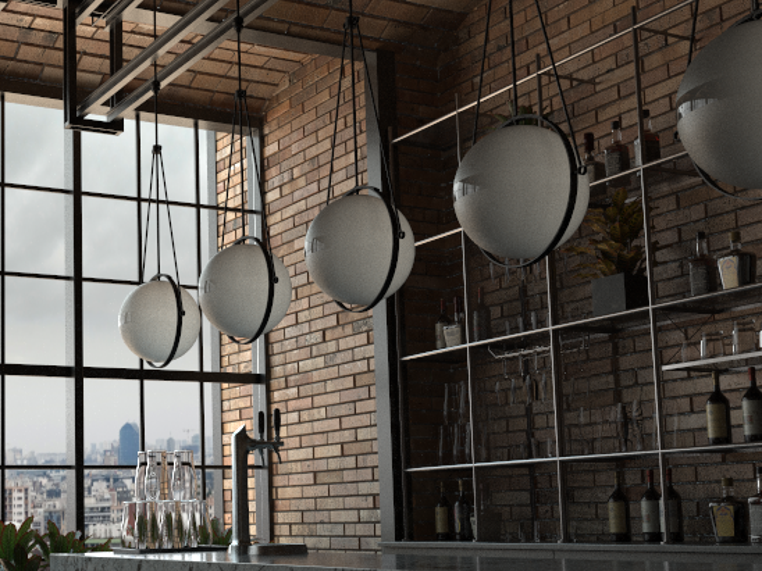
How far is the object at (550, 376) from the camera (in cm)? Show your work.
Endpoints: (545, 346), (550, 401)
True size ≈ 24.4 cm
Apparent size = sqrt((550 - 545)^2 + (401 - 346)^2) = 55 px
Focal length ≈ 1230 px
Distance = focal length * true size / apparent size = 1230 * 24.4 / 55 = 545.7 cm
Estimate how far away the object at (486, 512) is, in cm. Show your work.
Endpoints: (487, 484), (484, 541)
True size ≈ 27.9 cm
Apparent size = sqrt((487 - 484)^2 + (541 - 484)^2) = 57 px
Distance = focal length * true size / apparent size = 1230 * 27.9 / 57 = 602.1 cm
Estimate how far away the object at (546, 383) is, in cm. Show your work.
Endpoints: (543, 352), (549, 408)
True size ≈ 25.9 cm
Apparent size = sqrt((549 - 543)^2 + (408 - 352)^2) = 56 px
Distance = focal length * true size / apparent size = 1230 * 25.9 / 56 = 568.9 cm
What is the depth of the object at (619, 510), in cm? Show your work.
Endpoints: (616, 470), (620, 542)
True size ≈ 30.6 cm
Apparent size = sqrt((620 - 616)^2 + (542 - 470)^2) = 72 px
Distance = focal length * true size / apparent size = 1230 * 30.6 / 72 = 522.8 cm
